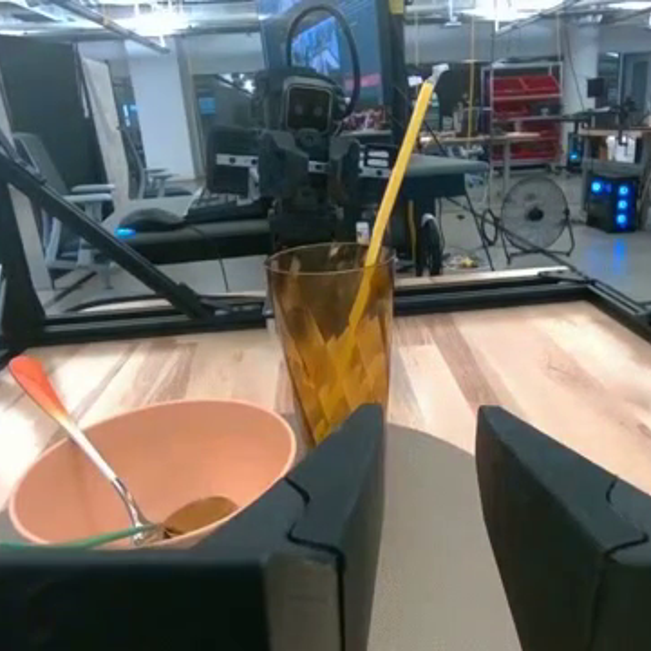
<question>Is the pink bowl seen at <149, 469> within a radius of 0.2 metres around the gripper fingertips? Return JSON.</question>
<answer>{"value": false}</answer>
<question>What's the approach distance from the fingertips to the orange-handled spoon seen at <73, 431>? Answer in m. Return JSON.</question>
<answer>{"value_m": 0.207}</answer>
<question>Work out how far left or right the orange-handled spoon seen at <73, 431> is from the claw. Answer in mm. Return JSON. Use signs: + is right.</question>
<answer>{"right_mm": -193}</answer>
